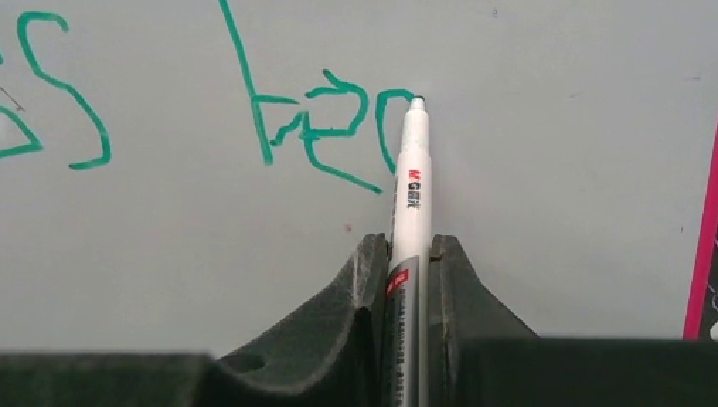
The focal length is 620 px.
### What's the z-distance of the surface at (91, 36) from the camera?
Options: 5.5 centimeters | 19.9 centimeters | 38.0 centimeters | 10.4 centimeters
19.9 centimeters

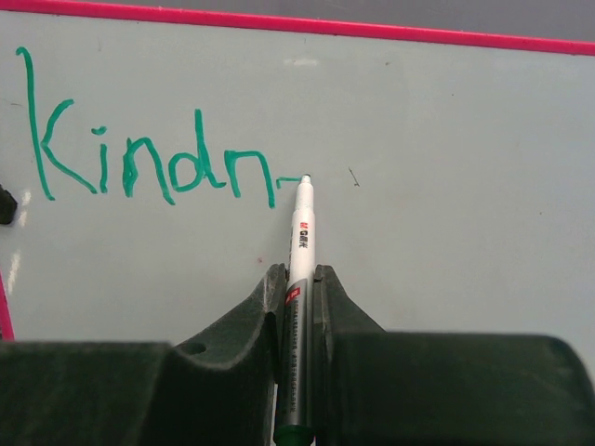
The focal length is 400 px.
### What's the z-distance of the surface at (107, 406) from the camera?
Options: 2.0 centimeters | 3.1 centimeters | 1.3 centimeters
3.1 centimeters

